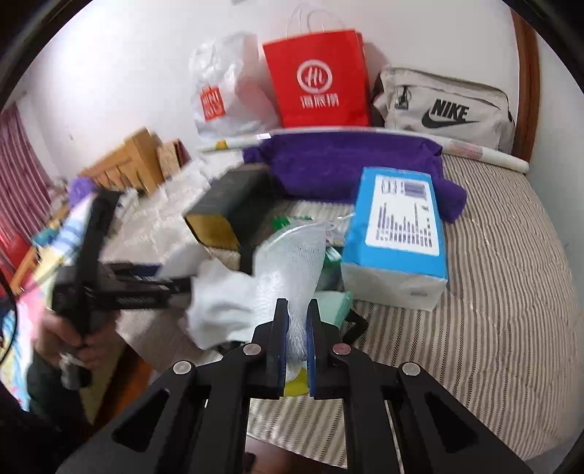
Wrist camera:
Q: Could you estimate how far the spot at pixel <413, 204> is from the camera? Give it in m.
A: 0.196 m
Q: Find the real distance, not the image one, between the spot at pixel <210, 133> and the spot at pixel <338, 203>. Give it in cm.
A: 48.1 cm
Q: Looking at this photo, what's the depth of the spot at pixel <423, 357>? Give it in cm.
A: 15.5 cm
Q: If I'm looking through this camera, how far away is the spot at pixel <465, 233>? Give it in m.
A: 0.231 m
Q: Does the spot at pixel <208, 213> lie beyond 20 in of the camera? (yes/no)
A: no
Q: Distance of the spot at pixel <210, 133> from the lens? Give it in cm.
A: 56.1 cm
